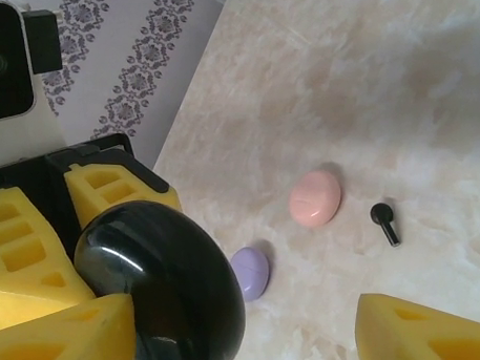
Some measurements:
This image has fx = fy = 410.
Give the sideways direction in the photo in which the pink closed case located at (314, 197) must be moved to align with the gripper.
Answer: left
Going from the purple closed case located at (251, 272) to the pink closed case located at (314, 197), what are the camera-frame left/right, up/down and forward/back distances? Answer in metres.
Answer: right: 0.050 metres; up: 0.068 metres; back: 0.029 metres
